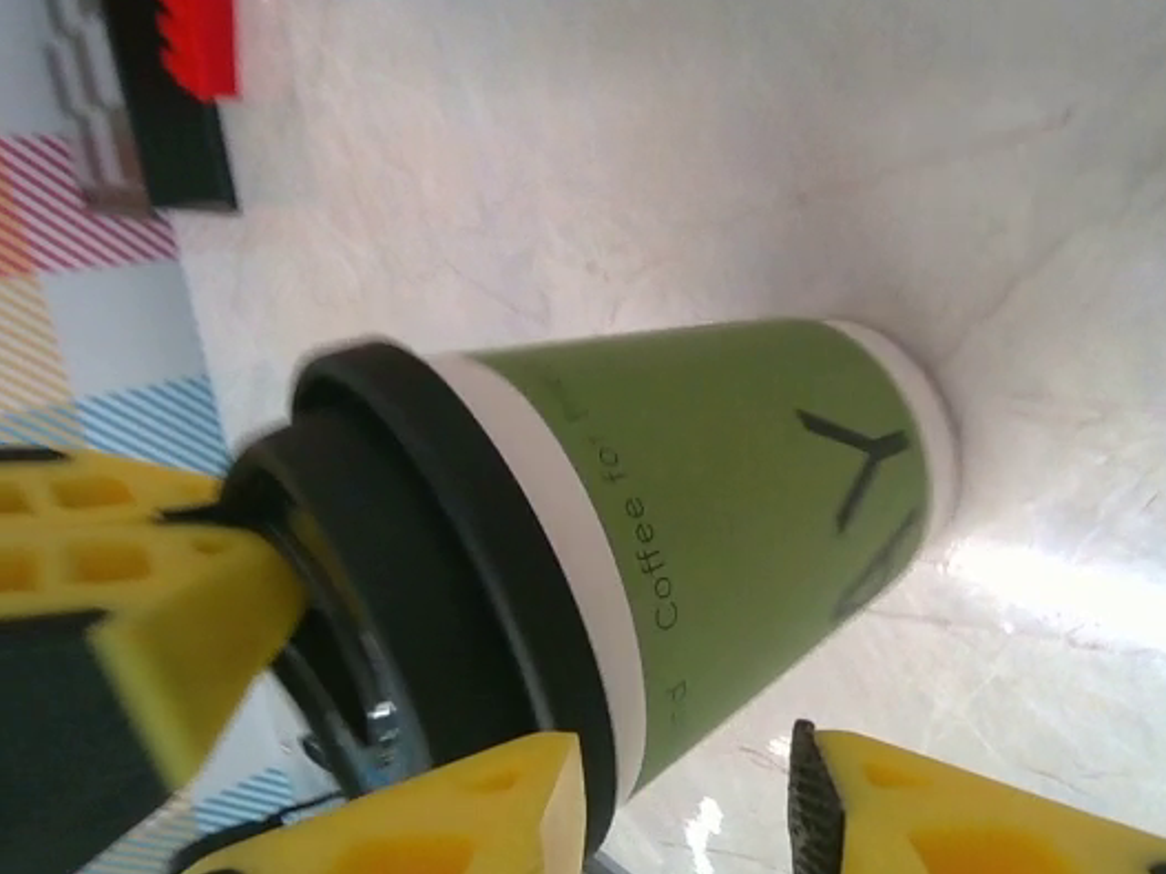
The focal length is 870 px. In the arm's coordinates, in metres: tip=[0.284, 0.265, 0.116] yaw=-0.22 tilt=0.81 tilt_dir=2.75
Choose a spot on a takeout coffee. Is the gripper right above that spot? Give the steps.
Takeout coffee: pixel (709, 512)
Where the gripper would land: (1098, 495)
Gap right in the image ≈ -0.026 m
Gap up in the image ≈ 0.013 m
Image right, in the arm's axes = (cos(yaw), sin(yaw)) = (cos(-0.22), sin(-0.22)) = (0.976, -0.218)
Image up, in the arm's axes = (-sin(yaw), cos(yaw)) = (0.218, 0.976)
Move = gap right × image right + gap up × image up = -0.026 × (0.976, -0.218) + 0.013 × (0.218, 0.976) = (-0.023, 0.018) m
Goal = tip + move = (0.284, 0.265) + (-0.023, 0.018) = (0.261, 0.283) m
Length of the move = √((-0.023)² + 0.018²) = 0.029 m
Lined up (within 0.02 m)? 0.029 ≥ 0.02, so no
